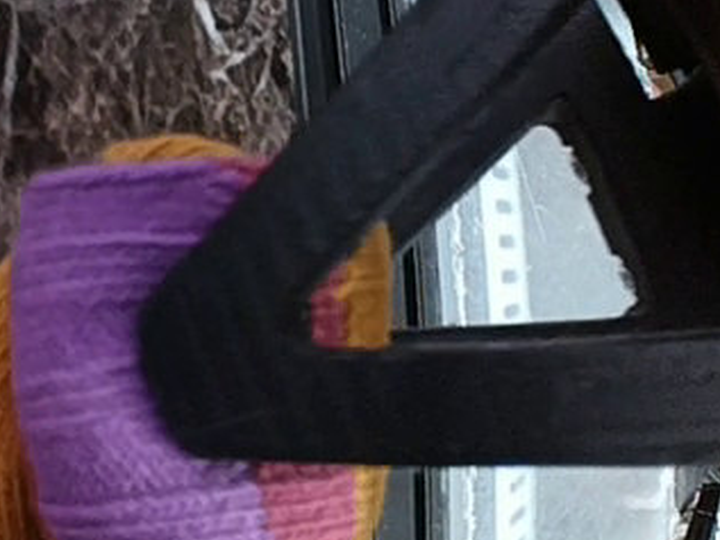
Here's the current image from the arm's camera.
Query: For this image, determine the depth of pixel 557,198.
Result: 30.5cm
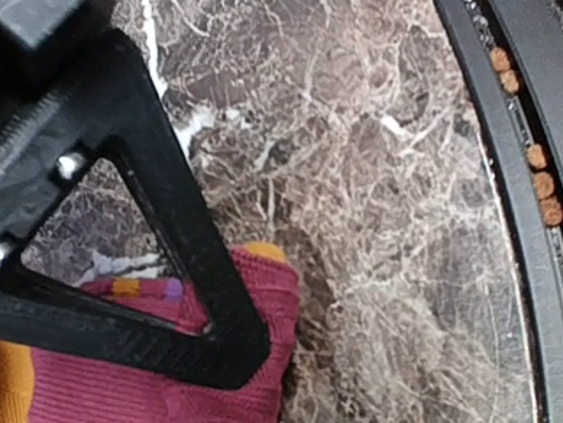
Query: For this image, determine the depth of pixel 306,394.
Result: 13.2cm
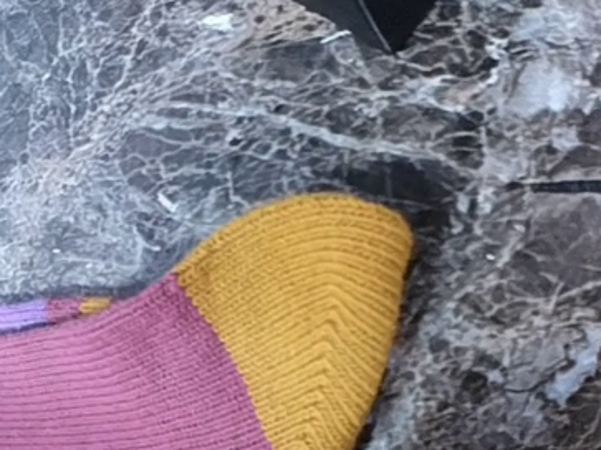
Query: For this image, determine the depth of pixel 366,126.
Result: 10.4cm
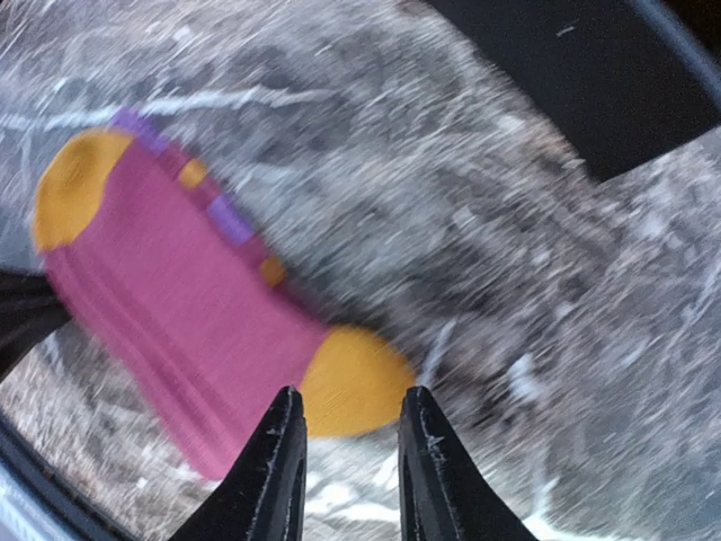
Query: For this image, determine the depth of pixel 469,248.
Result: 13.1cm
